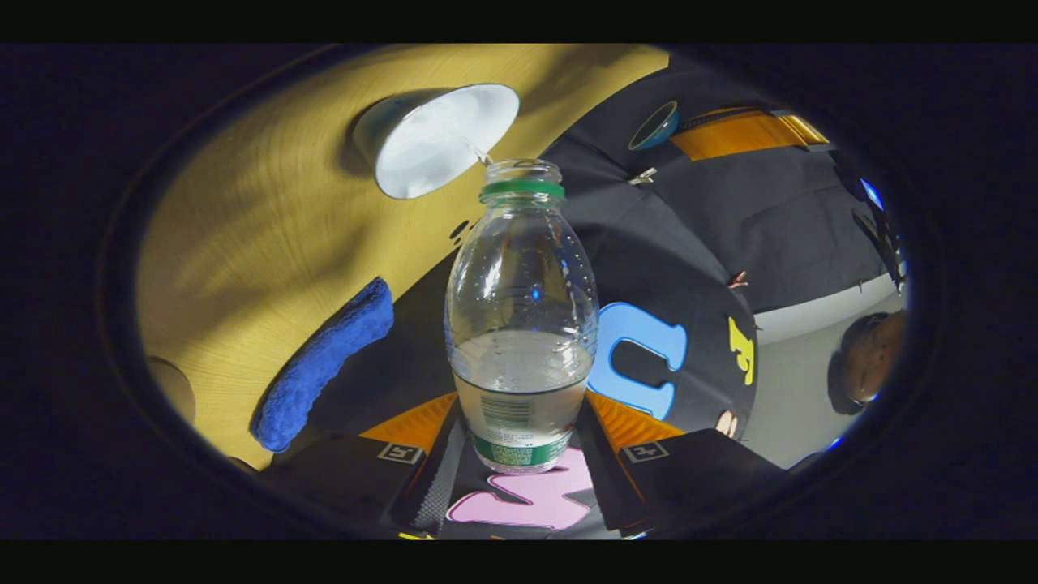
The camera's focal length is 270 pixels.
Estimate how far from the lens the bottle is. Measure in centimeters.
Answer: 9.3 centimetres
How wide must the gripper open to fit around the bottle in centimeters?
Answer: 5.9 centimetres
